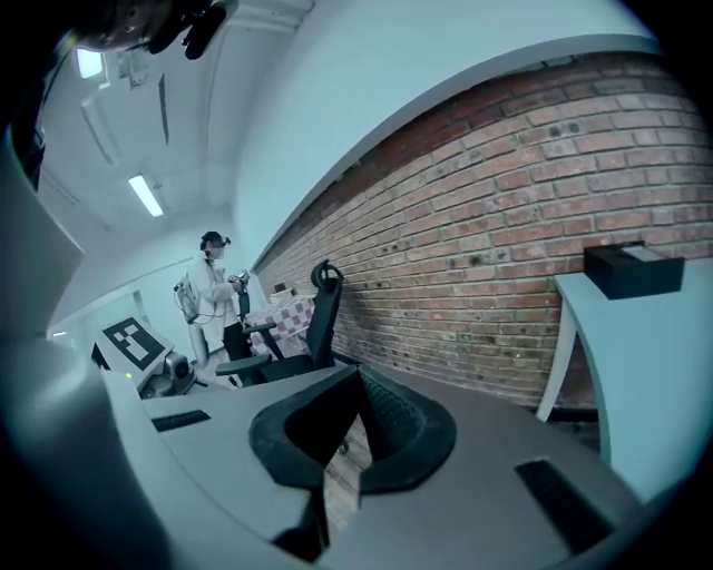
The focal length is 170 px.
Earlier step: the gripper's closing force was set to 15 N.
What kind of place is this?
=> An indoor room, like an office or lab
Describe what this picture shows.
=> A fisheye view of a room with a long brick wall, a pale table, a dark office chair, and someone standing in the background wearing a backpack and holding a device.
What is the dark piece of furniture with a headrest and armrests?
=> An office chair
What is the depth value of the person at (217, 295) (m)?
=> ~1.010m.
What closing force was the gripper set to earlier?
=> The gripper's closing force was set to 15 N.
